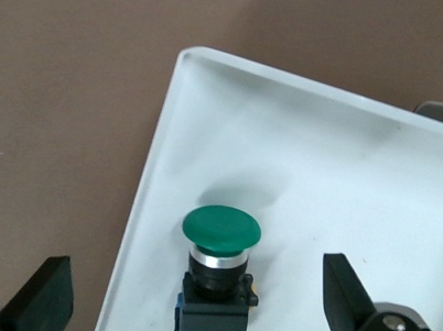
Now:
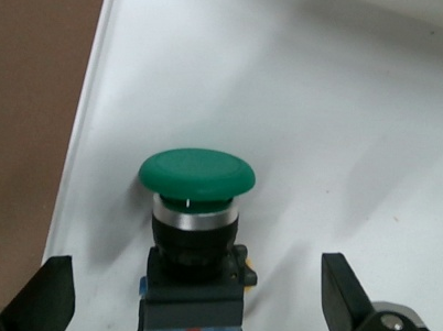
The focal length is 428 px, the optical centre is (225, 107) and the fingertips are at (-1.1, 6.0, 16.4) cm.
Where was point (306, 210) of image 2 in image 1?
[298, 252]
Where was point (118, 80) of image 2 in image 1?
[170, 157]
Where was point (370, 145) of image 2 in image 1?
[349, 207]
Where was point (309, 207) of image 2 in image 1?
[300, 249]
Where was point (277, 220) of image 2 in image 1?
[275, 257]
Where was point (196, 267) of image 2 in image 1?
[217, 291]
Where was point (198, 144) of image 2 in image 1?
[222, 202]
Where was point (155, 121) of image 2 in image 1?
[195, 187]
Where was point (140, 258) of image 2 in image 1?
[177, 279]
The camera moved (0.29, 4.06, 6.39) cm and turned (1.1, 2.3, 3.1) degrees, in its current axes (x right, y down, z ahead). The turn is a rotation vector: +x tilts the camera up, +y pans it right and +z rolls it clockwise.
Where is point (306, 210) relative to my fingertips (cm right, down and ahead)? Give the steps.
In image 1: (298, 252)
Lens distortion: small
Without the rotation = (298, 252) rotated by (-1.1, -2.3, -3.1) degrees = (289, 257)
Shift in y = 257 - 210 = 47 px
Pixels from centre = 257 - 107 = 150 px
Depth = (focal length * move down - pixels from centre * move ahead) / shift = (428 * 4.06 - 150 * 6.39) / 47 = (1737.68 - 958.5) / 47 = 779.18 / 47 = 16.6 cm
Right of the camera = (x - centre x) * depth / focal length = (306 - 225) * 16.6 / 428 = 3.1 cm
Down from the camera = (y - centre y) * depth / focal length = (210 - 107) * 16.6 / 428 = 4.0 cm
Offset = (right, down, depth) - fingertips = (3.1, 4.0, 16.6) - (-1.1, 6.0, 16.4) = (4.2, -2.0, 0.2) cm
If I closed now, would that point be between the fingertips? no
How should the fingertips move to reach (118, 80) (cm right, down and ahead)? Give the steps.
In image 1: (170, 157)
Lens distortion: small
Without the rotation = (170, 157) rotated by (-1.1, -2.3, -3.1) degrees = (155, 169)
Shift in y = 169 - 80 = 89 px
Pixels from centre = 169 - 107 = 62 px
Depth = (focal length * move down - pixels from centre * move ahead) / shift = (428 * 4.06 - 62 * 6.39) / 89 = (1737.68 - 396.18) / 89 = 1341.5 / 89 = 15.1 cm
Right of the camera = (x - centre x) * depth / focal length = (118 - 225) * 15.1 / 428 = -3.8 cm
Down from the camera = (y - centre y) * depth / focal length = (80 - 107) * 15.1 / 428 = -1.0 cm
Offset = (right, down, depth) - fingertips = (-3.8, -1.0, 15.1) - (-1.1, 6.0, 16.4) = (-2.7, -7.0, -1.3) cm
If I closed now, would that point be between the fingertips? no
